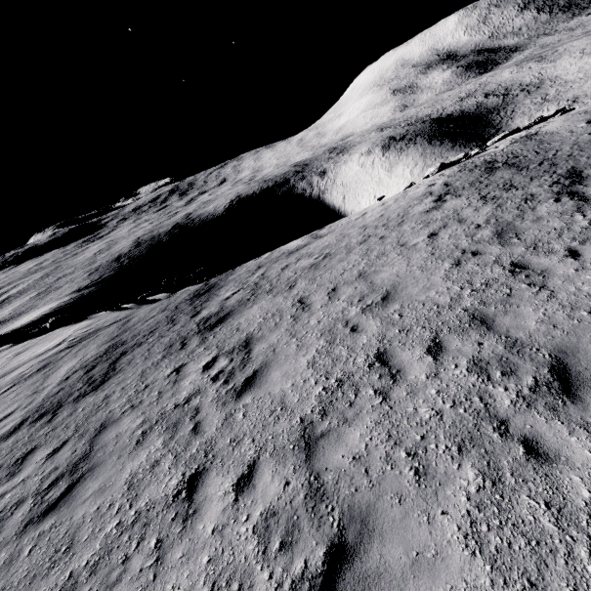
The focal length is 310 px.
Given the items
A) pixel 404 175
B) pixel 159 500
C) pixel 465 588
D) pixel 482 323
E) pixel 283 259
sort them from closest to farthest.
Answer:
pixel 465 588 → pixel 159 500 → pixel 482 323 → pixel 283 259 → pixel 404 175

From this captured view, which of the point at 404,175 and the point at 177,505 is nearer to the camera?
the point at 177,505

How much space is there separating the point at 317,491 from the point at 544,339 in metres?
4.47

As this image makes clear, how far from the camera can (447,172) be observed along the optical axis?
18.3 m

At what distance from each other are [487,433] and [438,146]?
272ft

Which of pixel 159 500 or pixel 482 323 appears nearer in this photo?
pixel 159 500

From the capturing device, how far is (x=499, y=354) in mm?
5334

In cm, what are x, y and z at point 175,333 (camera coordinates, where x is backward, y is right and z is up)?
(-1149, -437, -139)

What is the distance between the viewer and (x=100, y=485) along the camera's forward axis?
20.4ft

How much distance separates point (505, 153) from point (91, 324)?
2434cm

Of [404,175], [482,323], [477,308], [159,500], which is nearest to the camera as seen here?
[159,500]

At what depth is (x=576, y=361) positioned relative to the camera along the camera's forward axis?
4.68 m

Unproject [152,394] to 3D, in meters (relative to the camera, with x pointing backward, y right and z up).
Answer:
(-8.44, -3.80, -2.63)

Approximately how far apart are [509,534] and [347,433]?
233 cm

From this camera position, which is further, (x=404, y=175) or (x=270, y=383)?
(x=404, y=175)

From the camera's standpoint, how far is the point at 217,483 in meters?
5.26

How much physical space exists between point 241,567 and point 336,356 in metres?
3.93

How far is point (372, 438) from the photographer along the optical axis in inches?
192

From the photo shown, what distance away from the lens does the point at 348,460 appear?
472 cm

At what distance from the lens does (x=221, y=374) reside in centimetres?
803

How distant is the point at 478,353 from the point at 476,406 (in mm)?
1192

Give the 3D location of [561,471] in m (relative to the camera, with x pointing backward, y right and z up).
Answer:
(-3.61, 3.09, -2.04)

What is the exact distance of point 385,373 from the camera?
5.94 meters
